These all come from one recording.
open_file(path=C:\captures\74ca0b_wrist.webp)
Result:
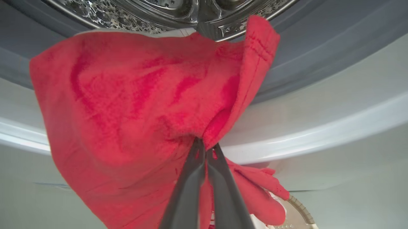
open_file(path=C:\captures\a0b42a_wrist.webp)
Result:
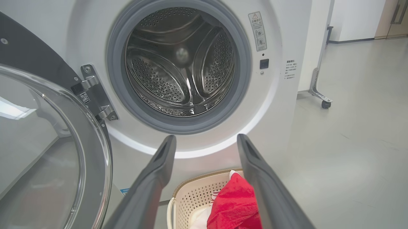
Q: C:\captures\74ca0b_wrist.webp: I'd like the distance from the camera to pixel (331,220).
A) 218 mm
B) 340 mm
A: B
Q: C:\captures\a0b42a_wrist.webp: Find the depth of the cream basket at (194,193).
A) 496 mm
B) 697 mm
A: A
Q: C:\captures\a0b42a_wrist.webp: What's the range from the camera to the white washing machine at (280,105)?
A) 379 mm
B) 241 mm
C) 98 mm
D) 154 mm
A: A
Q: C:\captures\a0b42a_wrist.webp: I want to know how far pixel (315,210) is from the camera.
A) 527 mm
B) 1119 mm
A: A
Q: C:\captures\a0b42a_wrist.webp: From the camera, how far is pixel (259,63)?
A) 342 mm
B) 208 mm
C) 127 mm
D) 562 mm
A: A
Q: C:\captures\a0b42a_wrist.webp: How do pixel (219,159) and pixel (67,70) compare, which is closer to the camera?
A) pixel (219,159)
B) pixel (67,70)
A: B
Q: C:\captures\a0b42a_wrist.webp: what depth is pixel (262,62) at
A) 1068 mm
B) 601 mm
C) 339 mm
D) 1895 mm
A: C
